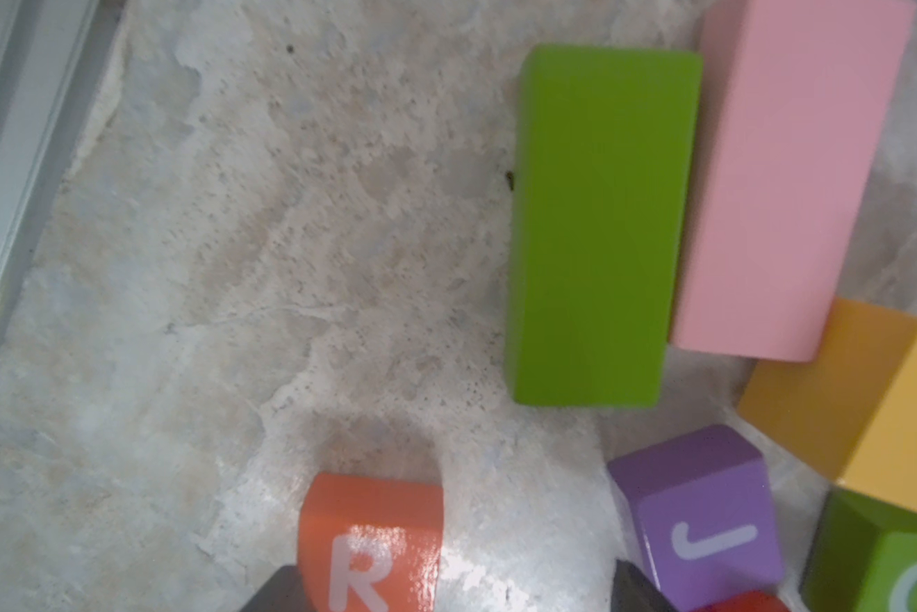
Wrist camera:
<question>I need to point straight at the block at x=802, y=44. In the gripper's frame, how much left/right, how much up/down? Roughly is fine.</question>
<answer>Right by 6 cm, then up by 9 cm.</answer>
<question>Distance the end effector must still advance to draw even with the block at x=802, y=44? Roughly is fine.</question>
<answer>Approximately 3 cm.</answer>
